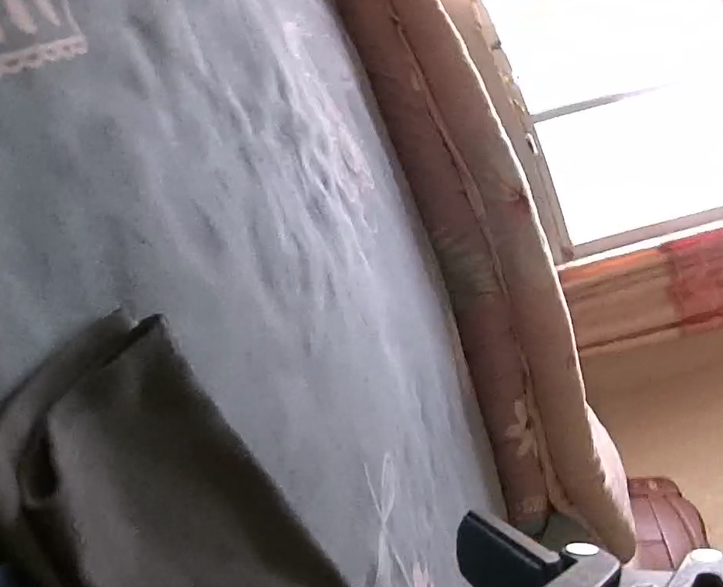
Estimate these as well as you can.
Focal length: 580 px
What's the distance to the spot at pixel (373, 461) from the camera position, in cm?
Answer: About 36.2 centimeters
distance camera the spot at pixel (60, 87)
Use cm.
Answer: About 17.6 centimeters
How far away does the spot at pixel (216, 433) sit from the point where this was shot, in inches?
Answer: About 7.3 inches
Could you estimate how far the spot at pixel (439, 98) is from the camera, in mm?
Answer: About 1012 millimeters
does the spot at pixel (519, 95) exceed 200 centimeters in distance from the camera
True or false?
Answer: True
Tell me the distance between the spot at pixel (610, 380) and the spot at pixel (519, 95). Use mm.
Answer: About 1403 millimeters
